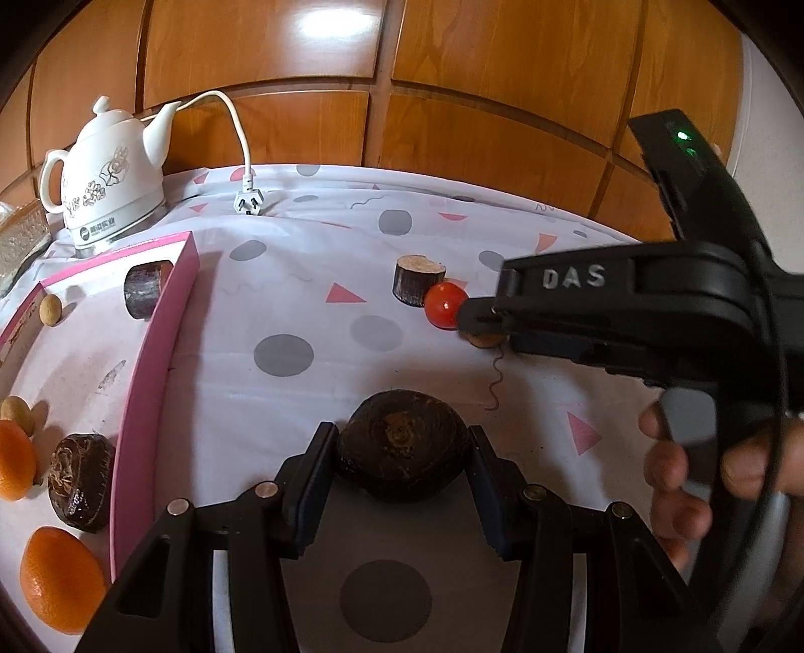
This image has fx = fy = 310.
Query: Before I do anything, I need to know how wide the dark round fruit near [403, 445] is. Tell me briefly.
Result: roughly 43 mm
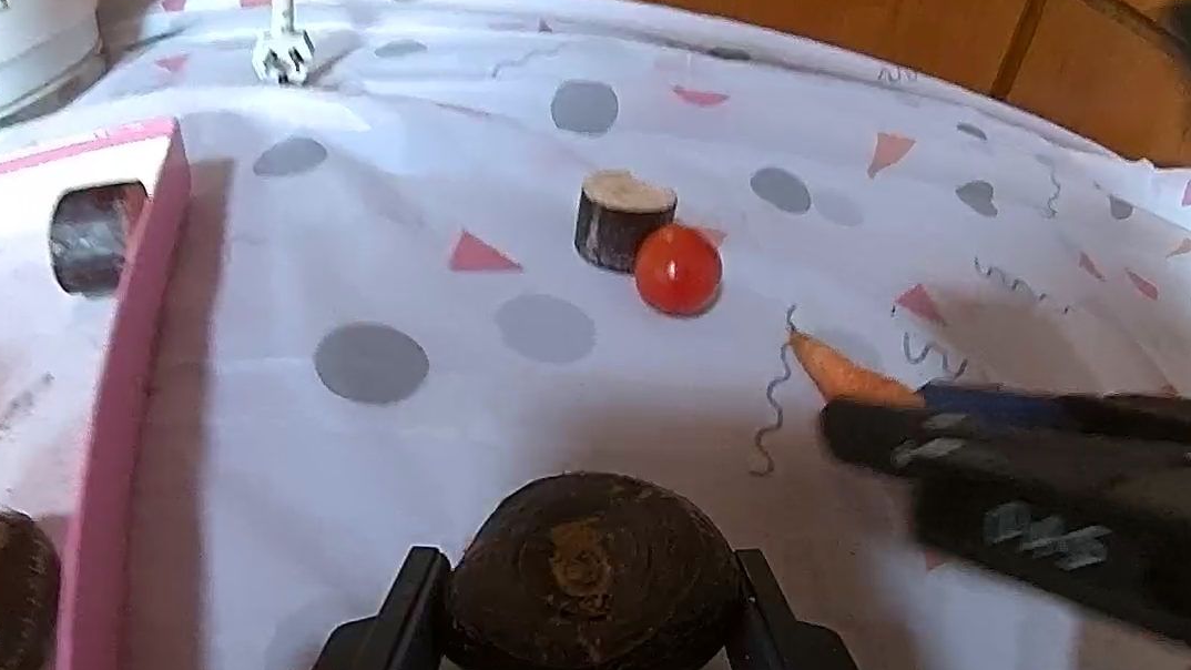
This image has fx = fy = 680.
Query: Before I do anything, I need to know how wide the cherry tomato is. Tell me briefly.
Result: roughly 27 mm
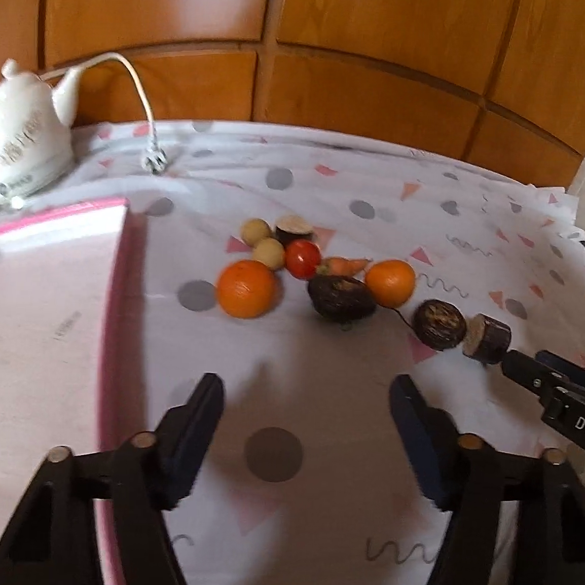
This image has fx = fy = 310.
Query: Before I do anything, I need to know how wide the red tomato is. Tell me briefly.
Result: roughly 27 mm
